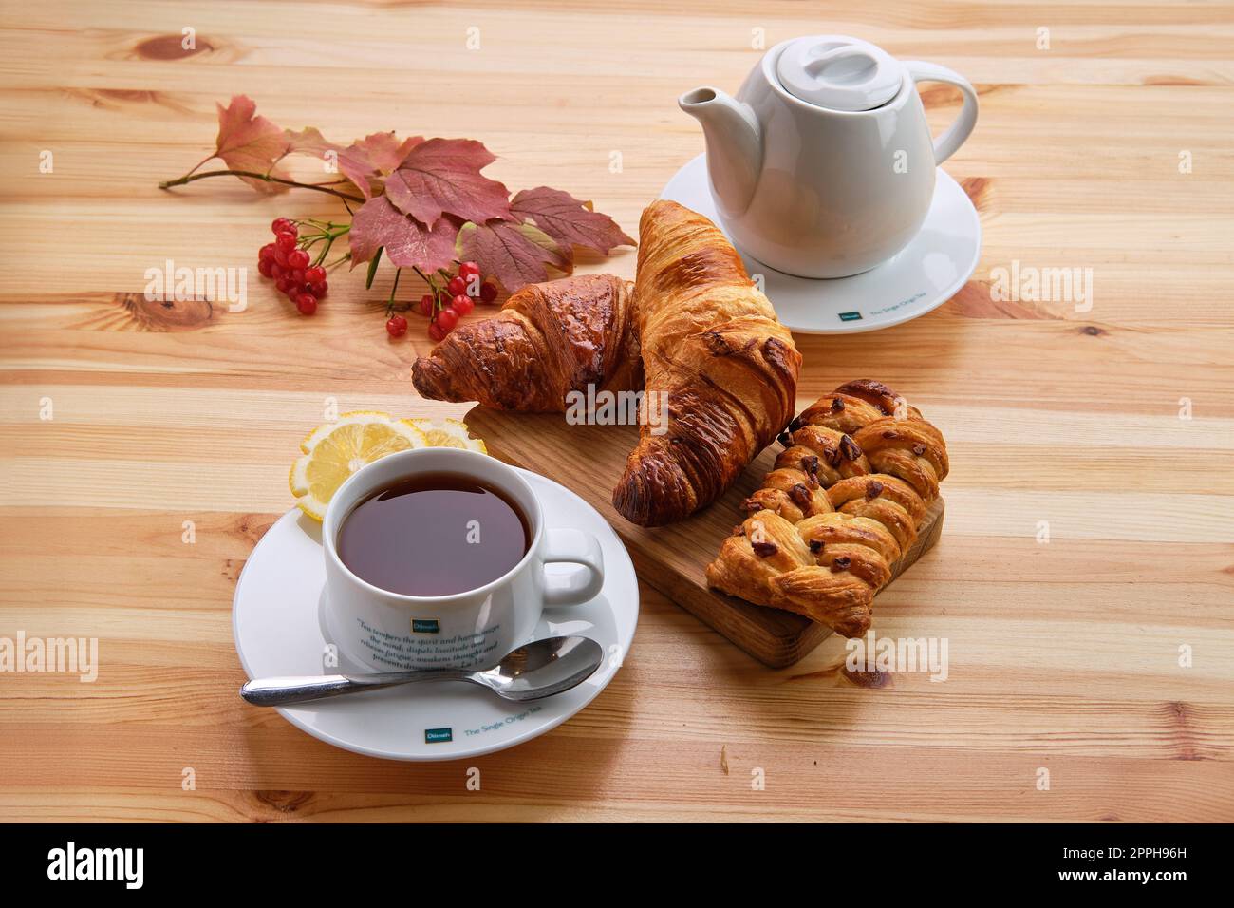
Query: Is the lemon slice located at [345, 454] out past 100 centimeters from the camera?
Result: No
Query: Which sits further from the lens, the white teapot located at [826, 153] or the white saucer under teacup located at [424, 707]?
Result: white teapot
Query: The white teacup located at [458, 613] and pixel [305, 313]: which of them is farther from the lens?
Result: pixel [305, 313]
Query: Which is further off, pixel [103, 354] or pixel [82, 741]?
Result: pixel [103, 354]
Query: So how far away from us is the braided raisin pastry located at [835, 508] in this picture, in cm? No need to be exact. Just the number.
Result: 75
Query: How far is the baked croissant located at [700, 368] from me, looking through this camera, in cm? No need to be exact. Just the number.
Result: 78
